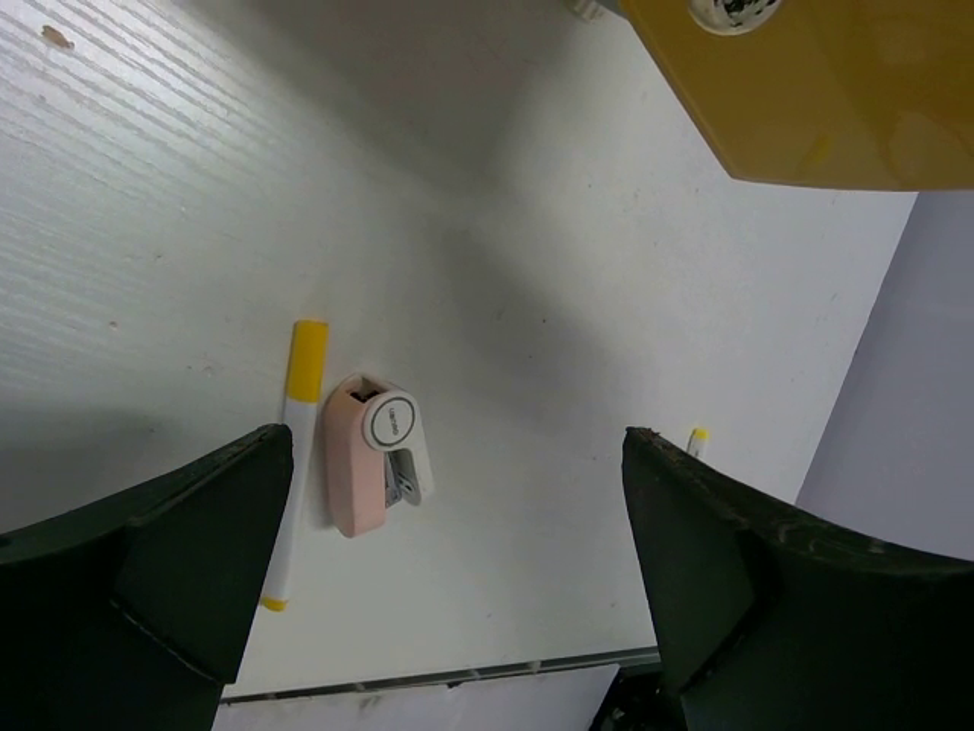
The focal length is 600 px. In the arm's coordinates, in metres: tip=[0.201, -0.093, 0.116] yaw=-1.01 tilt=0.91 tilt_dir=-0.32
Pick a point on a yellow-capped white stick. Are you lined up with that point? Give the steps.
Yellow-capped white stick: at (309, 343)
Where the gripper would land if it went straight down: (259, 344)
Offset right in the picture ≈ 0.018 m
Offset up in the picture ≈ -0.003 m
Picture right, in the arm's axes = (cos(yaw), sin(yaw)) = (cos(-1.01), sin(-1.01)) = (0.532, -0.847)
Picture up, in the arm's axes = (-sin(yaw), cos(yaw)) = (0.847, 0.532)
Move = offset right * picture right + offset up * picture up = 0.018 * (0.532, -0.847) + (-0.003) * (0.847, 0.532) = (0.007, -0.017) m
New position = tip + move = (0.201, -0.093) + (0.007, -0.017) = (0.208, -0.110) m
Distance to move = sqrt(0.007^2 + (-0.017)^2) = 0.018 m
Lined up (within 0.02 m)? 0.018 < 0.02, so yes
